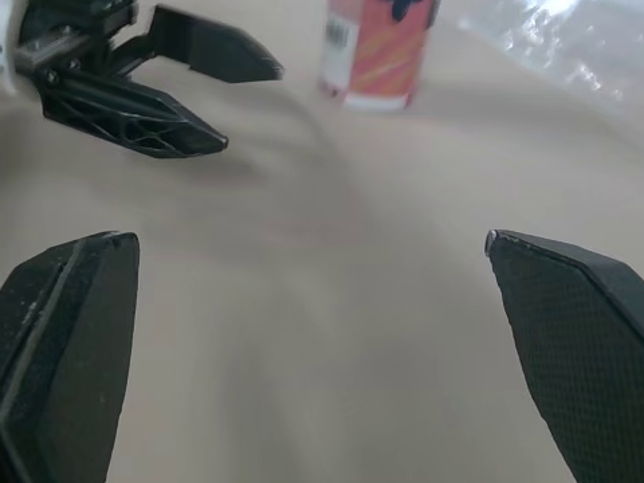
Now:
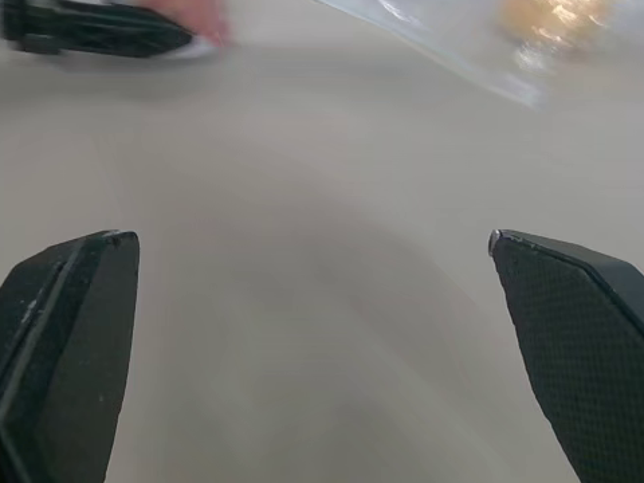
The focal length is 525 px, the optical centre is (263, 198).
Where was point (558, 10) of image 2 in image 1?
out of view
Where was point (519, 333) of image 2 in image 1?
on the gripper
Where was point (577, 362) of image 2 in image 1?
on the gripper
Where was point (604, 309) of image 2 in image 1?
on the gripper
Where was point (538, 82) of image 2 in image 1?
out of view
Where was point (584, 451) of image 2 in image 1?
on the gripper
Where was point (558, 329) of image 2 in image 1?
on the gripper
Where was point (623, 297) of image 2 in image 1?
on the gripper
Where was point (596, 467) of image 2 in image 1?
on the gripper
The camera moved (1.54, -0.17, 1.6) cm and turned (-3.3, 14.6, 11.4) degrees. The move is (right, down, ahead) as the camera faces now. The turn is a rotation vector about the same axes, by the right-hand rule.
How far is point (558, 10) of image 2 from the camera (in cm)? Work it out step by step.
Match in image 1: out of view, so can't triangulate
Estimated depth ≈ 35.9 cm
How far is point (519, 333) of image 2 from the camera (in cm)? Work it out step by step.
Match in image 1: it moves with the camera, so can't triangulate
Estimated depth ≈ 9.2 cm
